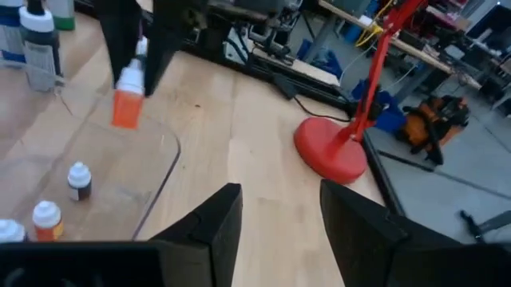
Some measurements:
If someone accidentally deleted half the image and the tiny whitish food coloring bottle at (13,233) survived, which half went, right or left? right
For a grab at the centre of this view, which way should the robot correct to get the tiny whitish food coloring bottle at (13,233), left or right? left
